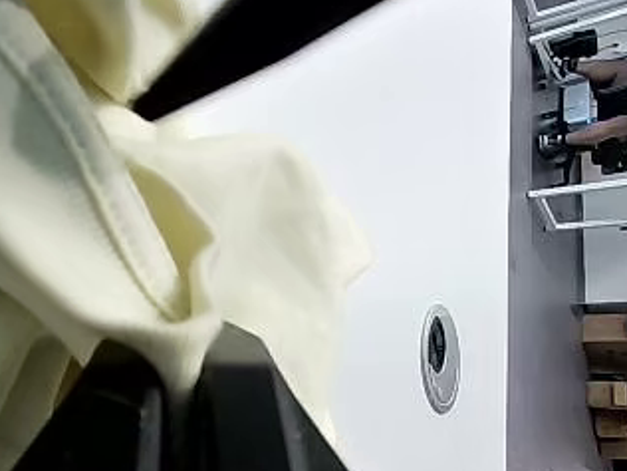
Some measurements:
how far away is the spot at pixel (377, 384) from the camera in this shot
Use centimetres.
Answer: Estimated at 29.9 centimetres.
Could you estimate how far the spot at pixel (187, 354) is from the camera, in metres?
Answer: Looks like 0.072 metres.
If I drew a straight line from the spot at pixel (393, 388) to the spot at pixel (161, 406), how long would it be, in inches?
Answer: I'd say 10.2 inches.
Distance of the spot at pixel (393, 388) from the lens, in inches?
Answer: About 12.3 inches.
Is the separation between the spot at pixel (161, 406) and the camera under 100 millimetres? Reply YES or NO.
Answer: YES
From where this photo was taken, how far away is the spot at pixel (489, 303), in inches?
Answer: Around 17.9 inches.
